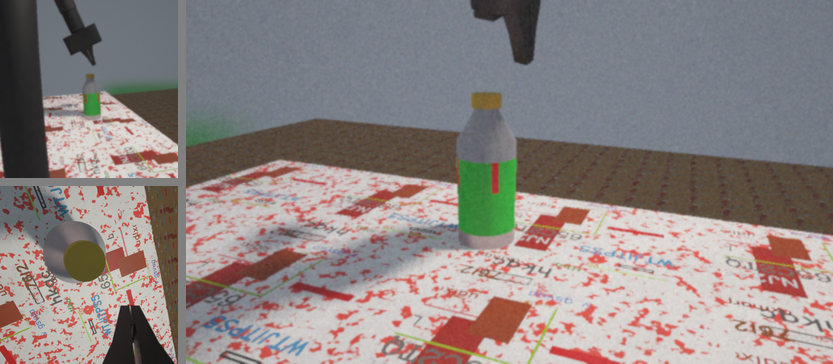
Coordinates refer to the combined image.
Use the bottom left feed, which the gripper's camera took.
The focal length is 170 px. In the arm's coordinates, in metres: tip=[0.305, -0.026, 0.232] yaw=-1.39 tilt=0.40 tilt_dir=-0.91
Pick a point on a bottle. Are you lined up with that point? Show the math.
Bottle: at (77, 255)
Spot straight below the gripper: (80, 262)
Gap right in the image ≈ -0.027 m
Gap up in the image ≈ 0.035 m
Image right, in the arm's axes = (cos(yaw), sin(yaw)) = (cos(-1.39), sin(-1.39)) = (0.180, -0.984)
Image up, in the arm's axes = (-sin(yaw), cos(yaw)) = (0.984, 0.180)
Move = gap right * image right + gap up * image up = -0.027 * (0.180, -0.984) + 0.035 * (0.984, 0.180) = (0.030, 0.033) m
New position = tip + move = (0.305, -0.026) + (0.030, 0.033) = (0.335, 0.007) m
Distance to move = sqrt(0.030^2 + 0.033^2) = 0.045 m
Lined up (within 0.02 m)? 0.045 >= 0.02, so no
